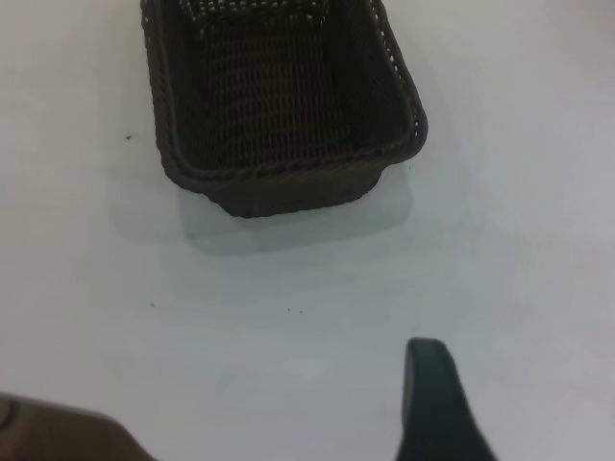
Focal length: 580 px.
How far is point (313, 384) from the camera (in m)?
0.437
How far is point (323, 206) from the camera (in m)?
0.517
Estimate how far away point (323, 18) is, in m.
0.619
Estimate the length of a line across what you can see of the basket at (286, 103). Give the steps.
Actual span ~ 19.6 cm
Edge pixels: (154, 108), (421, 108)
Span in the image = 421 - 154 = 267 px
